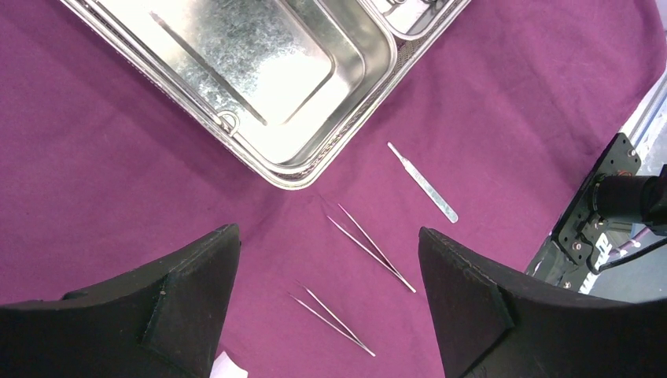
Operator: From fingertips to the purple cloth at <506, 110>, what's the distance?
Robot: ~0.358 meters
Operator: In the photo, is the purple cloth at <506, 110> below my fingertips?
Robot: no
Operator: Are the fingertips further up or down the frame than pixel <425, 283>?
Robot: up
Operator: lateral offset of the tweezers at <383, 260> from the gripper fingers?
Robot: 0.055 meters right
